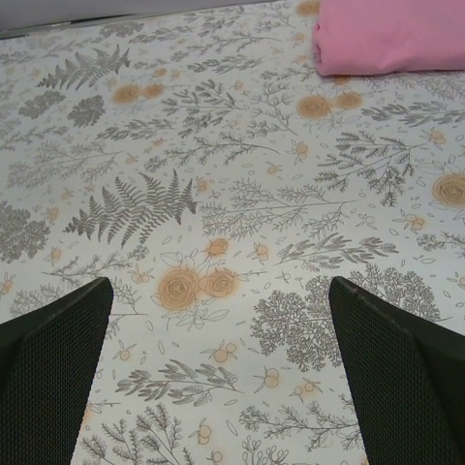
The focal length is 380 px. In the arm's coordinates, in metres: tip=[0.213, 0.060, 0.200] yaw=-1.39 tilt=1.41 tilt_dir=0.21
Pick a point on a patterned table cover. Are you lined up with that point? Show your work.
Patterned table cover: pixel (174, 157)
Where the gripper would land if it went straight down: (271, 377)
Error right in the picture ≈ -0.098 m
Error up in the picture ≈ 0.253 m
Picture right, in the arm's axes = (cos(yaw), sin(yaw)) = (cos(-1.39), sin(-1.39)) = (0.180, -0.984)
Picture up, in the arm's axes = (-sin(yaw), cos(yaw)) = (0.984, 0.180)
Move = error right · picture right + error up · picture up = -0.098 · (0.180, -0.984) + 0.253 · (0.984, 0.180) = (0.231, 0.142) m
New position = tip + move = (0.213, 0.060) + (0.231, 0.142) = (0.444, 0.202) m
Length of the move = √(0.231² + 0.142²) = 0.271 m
Lined up (within 0.02 m)? 0.271 ≥ 0.02, so no
